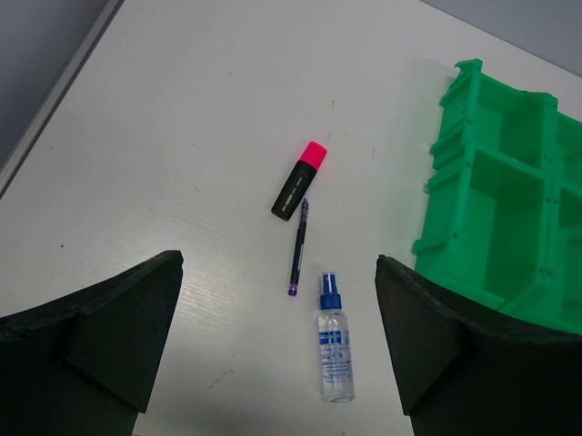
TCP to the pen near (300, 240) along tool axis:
16cm
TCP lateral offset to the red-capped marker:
right: 2cm
